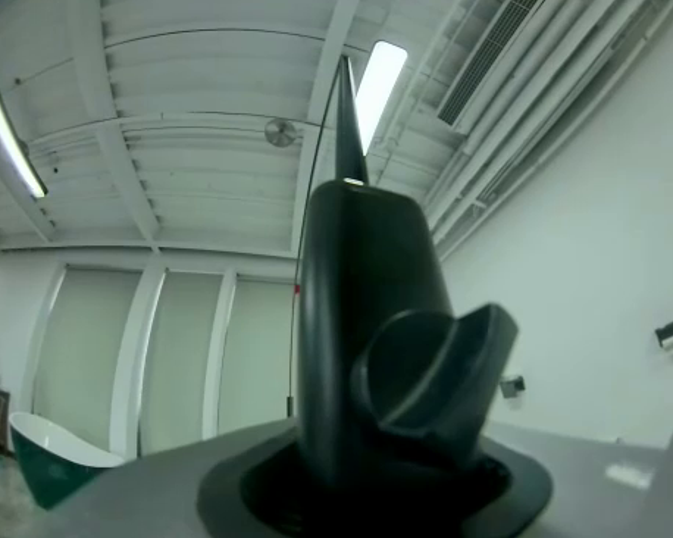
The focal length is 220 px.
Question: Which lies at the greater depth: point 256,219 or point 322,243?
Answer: point 256,219

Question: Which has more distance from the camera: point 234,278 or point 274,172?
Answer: point 234,278

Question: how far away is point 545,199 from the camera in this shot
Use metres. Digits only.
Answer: 1.19

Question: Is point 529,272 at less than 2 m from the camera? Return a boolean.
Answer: true

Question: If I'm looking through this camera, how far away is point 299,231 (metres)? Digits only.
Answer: 2.21

